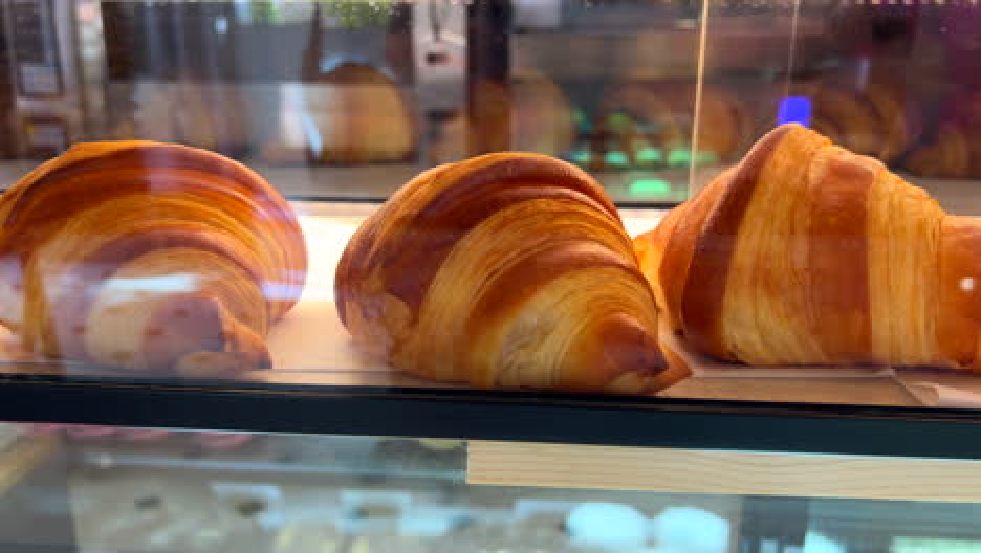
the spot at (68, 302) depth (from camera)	36cm
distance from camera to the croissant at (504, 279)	34cm
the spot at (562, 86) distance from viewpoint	40cm
